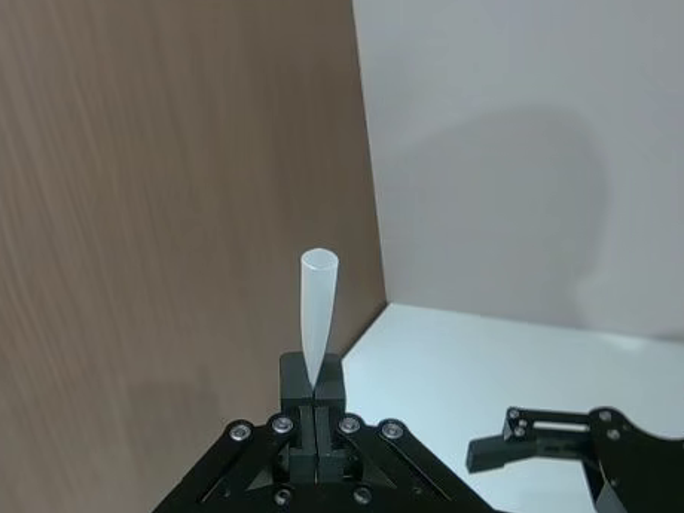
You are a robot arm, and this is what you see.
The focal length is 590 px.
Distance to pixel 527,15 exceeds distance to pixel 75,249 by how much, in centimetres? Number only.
19.8
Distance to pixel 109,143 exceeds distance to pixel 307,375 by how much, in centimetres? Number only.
20.6
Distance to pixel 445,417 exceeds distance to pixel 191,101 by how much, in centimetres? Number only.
17.8
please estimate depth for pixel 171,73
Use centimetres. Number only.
41.2
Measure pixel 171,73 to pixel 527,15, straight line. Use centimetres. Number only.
34.7
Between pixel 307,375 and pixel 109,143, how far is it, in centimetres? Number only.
27.4
